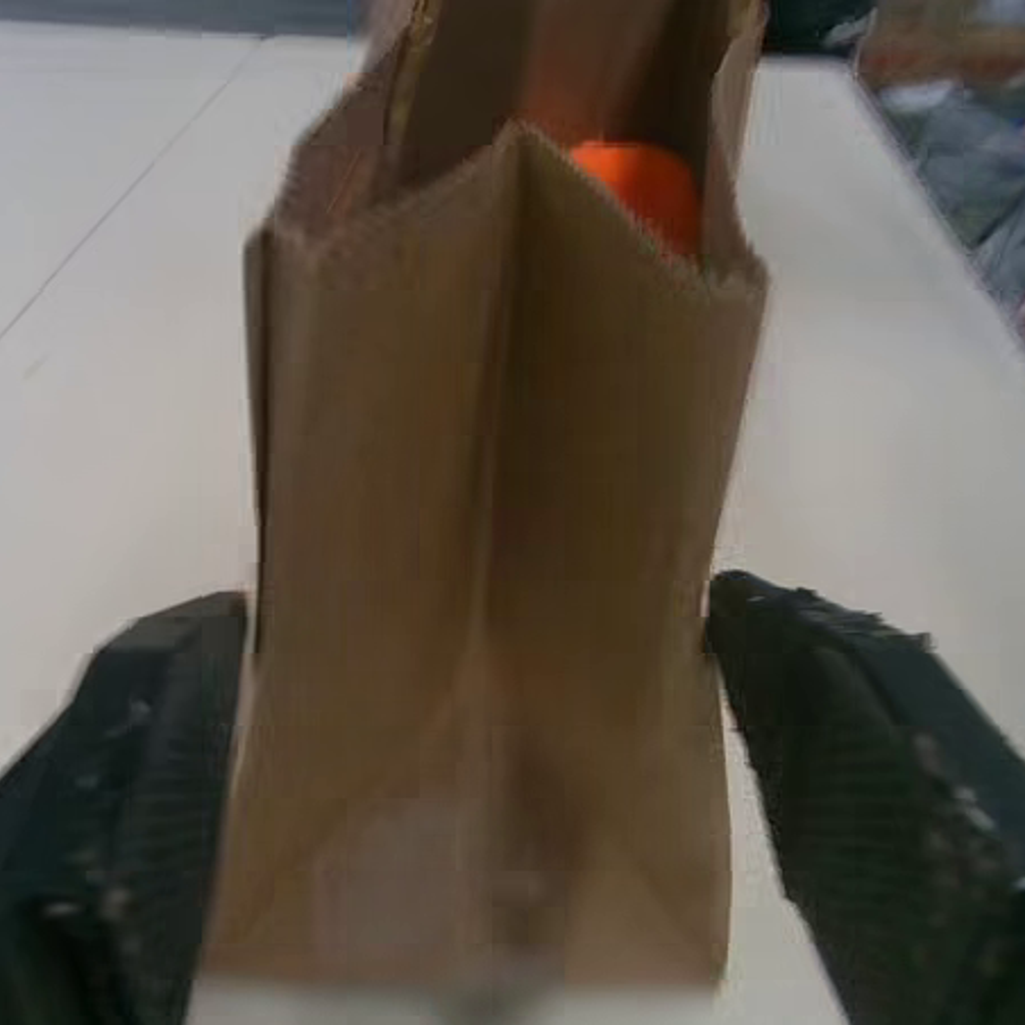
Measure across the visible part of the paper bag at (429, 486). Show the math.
Actual size: about 5.1 cm
Opposite edges: (258, 476), (719, 503)
Size in the image = sqrt((719 - 258)^2 + (503 - 476)^2) = 462 px
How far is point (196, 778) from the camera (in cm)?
7.4
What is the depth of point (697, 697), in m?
0.107
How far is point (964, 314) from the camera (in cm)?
37.3
